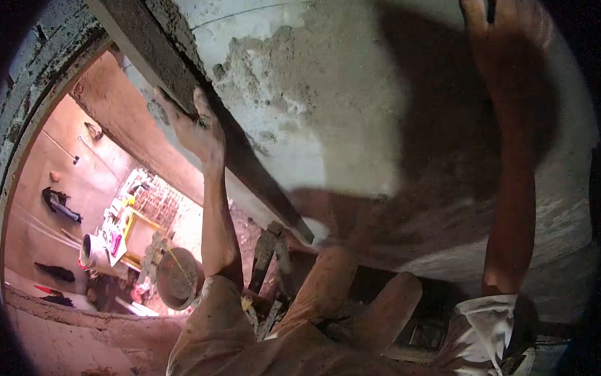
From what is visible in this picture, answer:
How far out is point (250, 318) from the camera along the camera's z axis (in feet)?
2.288

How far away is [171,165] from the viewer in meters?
1.495

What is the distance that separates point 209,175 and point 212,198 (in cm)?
4.0

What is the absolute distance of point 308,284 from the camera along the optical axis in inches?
23.24

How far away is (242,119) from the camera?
35.3 centimetres

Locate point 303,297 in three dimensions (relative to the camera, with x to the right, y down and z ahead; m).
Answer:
(0.011, 0.333, 0.556)

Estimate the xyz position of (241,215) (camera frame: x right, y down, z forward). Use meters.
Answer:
(-0.737, 0.334, 2.443)

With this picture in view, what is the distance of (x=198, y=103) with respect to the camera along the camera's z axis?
279mm

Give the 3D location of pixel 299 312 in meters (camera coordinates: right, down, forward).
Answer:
(-0.002, 0.363, 0.519)

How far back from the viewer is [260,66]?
0.247 metres

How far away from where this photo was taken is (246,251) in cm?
237.0

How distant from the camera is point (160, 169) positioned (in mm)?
1418

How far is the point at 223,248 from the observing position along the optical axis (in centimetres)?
33.2

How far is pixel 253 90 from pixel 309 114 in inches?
3.84
